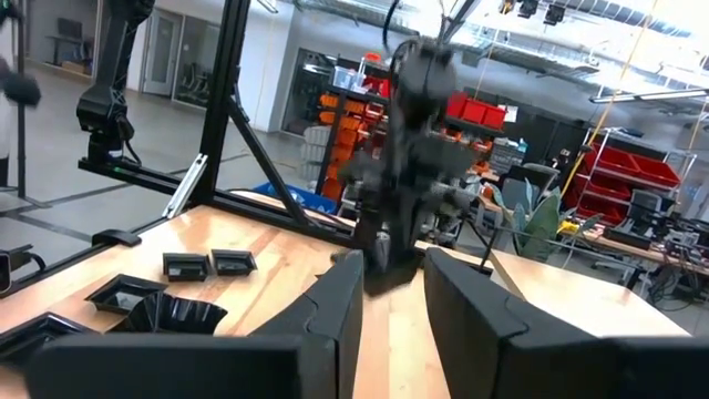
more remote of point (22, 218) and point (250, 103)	Point (250, 103).
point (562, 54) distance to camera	14 ft.
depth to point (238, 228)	2 ft.
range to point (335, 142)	9 ft.
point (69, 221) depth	8 ft.
